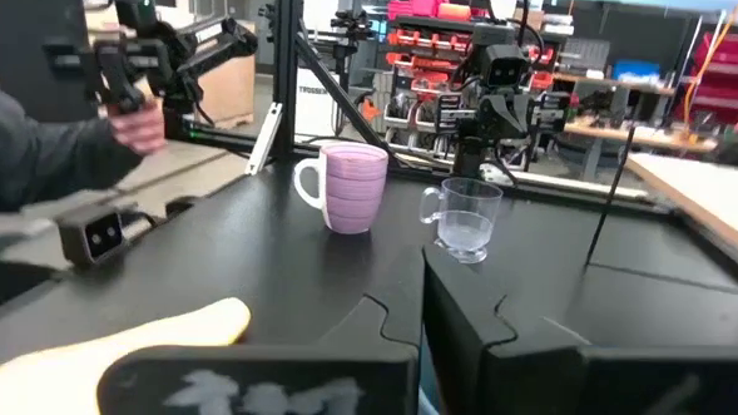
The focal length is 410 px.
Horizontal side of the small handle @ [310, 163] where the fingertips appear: right
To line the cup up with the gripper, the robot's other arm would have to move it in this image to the right.
